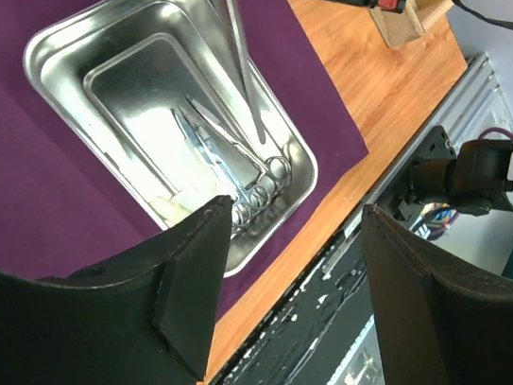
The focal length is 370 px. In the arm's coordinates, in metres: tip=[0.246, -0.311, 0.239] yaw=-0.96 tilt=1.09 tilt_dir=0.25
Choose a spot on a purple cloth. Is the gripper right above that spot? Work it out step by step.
Purple cloth: pixel (62, 215)
Where the gripper would land: (158, 200)
Offset right in the image ≈ -0.072 m
Offset up in the image ≈ -0.013 m
Image right, in the arm's axes = (cos(yaw), sin(yaw)) = (cos(-0.96), sin(-0.96)) = (0.574, -0.819)
Image up, in the arm's axes = (-sin(yaw), cos(yaw)) = (0.819, 0.574)
Move = offset right × image right + offset up × image up = -0.072 × (0.574, -0.819) + (-0.013) × (0.819, 0.574) = (-0.052, 0.052) m
New position = tip + move = (0.246, -0.311) + (-0.052, 0.052) = (0.194, -0.259) m
Distance to move = √((-0.052)² + 0.052²) = 0.074 m
Lined up (within 0.02 m)? 0.074 ≥ 0.02, so no
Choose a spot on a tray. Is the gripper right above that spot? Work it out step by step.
Tray: pixel (113, 67)
Where the gripper would land: (158, 200)
Offset right in the image ≈ -0.045 m
Offset up in the image ≈ 0.113 m
Image right, in the arm's axes = (cos(yaw), sin(yaw)) = (cos(-0.96), sin(-0.96)) = (0.574, -0.819)
Image up, in the arm's axes = (-sin(yaw), cos(yaw)) = (0.819, 0.574)
Move = offset right × image right + offset up × image up = -0.045 × (0.574, -0.819) + 0.113 × (0.819, 0.574) = (0.067, 0.102) m
New position = tip + move = (0.246, -0.311) + (0.067, 0.102) = (0.313, -0.209) m
Distance to move = √(0.067² + 0.102²) = 0.122 m
Lined up (within 0.02 m)? 0.122 ≥ 0.02, so no
